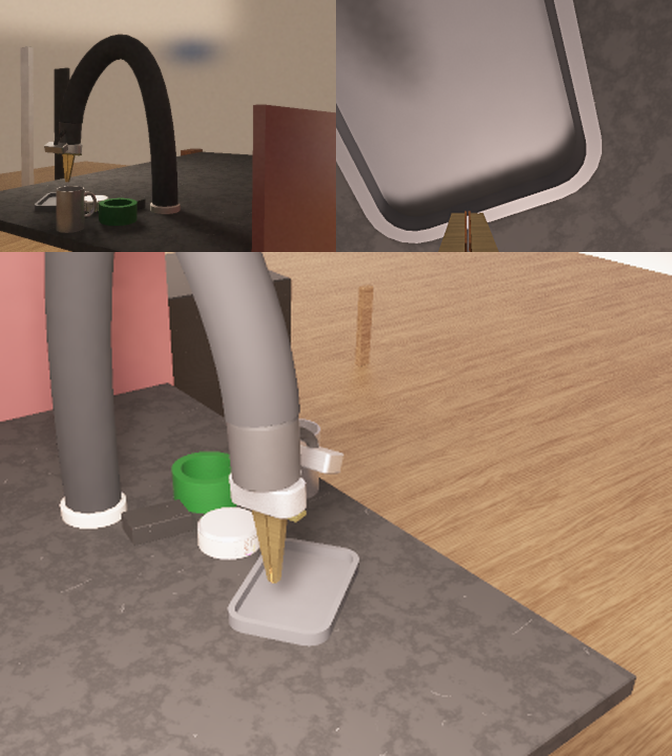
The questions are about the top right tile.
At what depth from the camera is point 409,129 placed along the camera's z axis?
16.9 centimetres

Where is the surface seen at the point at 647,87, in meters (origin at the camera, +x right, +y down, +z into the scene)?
(0.072, -0.019, 0.188)

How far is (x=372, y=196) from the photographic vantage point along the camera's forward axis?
0.163m

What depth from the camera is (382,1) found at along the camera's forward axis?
149 mm

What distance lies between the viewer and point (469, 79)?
0.167 m

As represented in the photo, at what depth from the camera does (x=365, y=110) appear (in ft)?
0.532

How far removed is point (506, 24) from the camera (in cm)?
16.2

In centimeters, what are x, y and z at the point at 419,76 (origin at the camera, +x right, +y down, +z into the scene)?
(-4.1, -2.4, 16.2)

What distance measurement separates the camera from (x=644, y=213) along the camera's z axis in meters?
0.213

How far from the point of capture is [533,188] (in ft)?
0.597

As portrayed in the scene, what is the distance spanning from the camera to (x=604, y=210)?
20.8 cm
